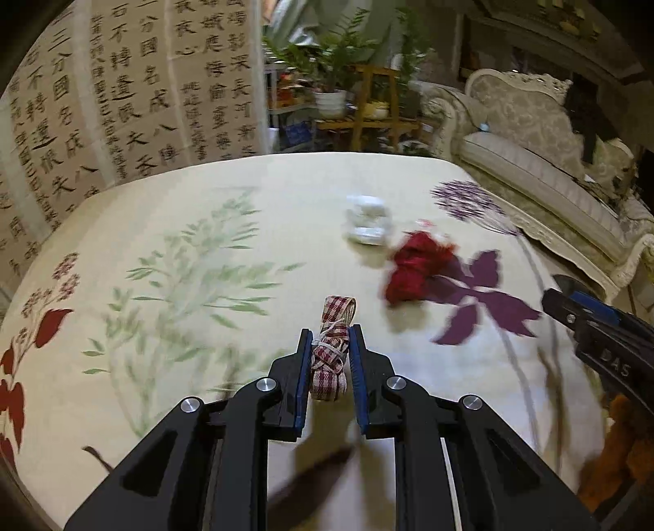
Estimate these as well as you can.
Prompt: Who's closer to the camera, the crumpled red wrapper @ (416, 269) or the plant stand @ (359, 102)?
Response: the crumpled red wrapper

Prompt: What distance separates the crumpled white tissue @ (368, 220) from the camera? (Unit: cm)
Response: 19.9 cm

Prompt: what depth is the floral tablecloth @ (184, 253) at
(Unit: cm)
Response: 20.7 cm

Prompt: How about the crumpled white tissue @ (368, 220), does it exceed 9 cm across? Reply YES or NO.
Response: NO

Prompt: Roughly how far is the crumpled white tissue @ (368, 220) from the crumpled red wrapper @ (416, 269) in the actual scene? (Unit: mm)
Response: 60 mm

